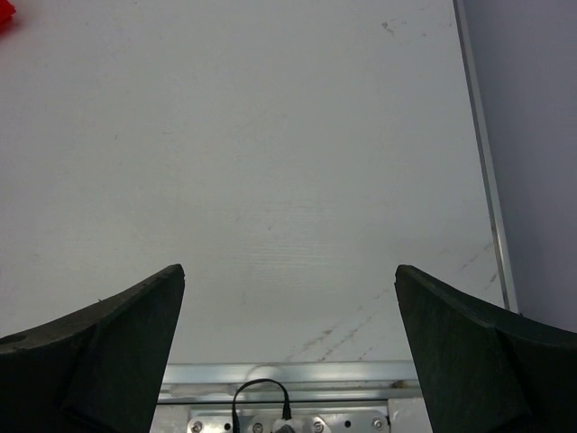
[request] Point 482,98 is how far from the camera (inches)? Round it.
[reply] 19 in
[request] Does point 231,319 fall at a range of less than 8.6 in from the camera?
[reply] No
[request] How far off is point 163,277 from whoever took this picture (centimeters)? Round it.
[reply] 13 cm
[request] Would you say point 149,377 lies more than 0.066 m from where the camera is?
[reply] Yes
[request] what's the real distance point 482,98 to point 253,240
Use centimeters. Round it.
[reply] 37 cm
